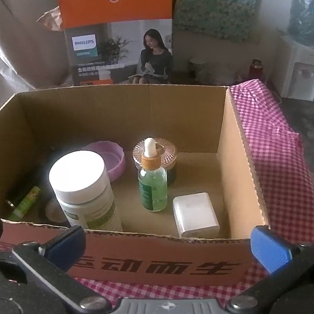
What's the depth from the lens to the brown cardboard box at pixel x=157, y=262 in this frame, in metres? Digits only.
0.181
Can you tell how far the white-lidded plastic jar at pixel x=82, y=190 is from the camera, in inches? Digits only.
7.3
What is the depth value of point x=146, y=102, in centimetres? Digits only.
31.7
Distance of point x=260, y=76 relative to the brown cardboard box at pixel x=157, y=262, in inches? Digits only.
57.1
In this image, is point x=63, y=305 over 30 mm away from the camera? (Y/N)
Y.
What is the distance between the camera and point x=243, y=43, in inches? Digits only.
54.0
